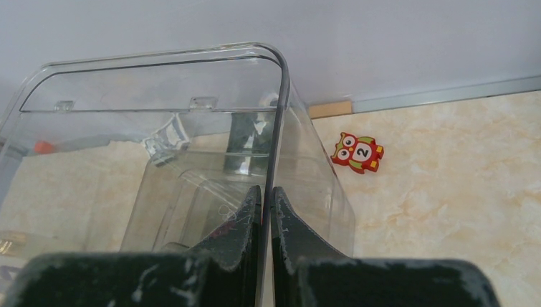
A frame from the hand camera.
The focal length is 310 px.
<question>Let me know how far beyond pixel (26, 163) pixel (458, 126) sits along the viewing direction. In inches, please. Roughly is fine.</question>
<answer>7</answer>
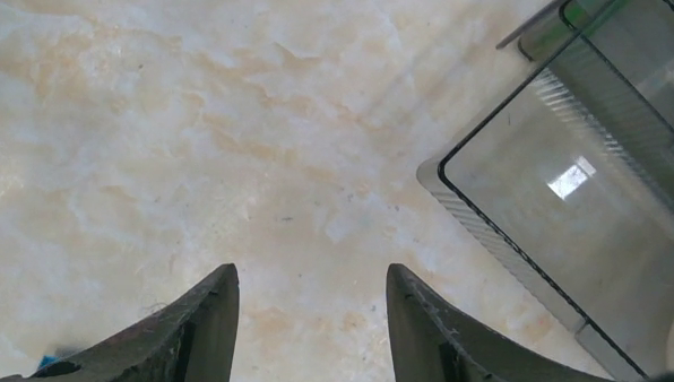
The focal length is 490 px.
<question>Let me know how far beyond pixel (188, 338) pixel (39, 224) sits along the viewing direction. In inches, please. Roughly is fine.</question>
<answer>7</answer>
